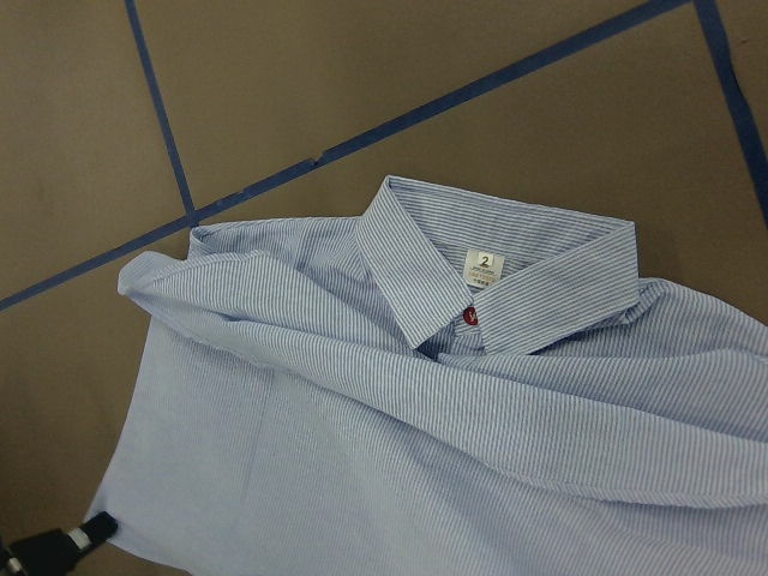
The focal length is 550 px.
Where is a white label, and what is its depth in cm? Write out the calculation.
Pixel: (484, 267)
Opposite edges: (464, 265), (500, 273)
Size in pixels = sqrt((500 - 464)^2 + (273 - 265)^2) = 37 px
True size: about 2.3 cm
Distance from the camera = focal length * true size / size in pixels = 550 * 2.3 / 37 = 34.2 cm
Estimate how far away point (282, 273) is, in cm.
38.8
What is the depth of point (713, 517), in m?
0.287
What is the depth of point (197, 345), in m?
0.449
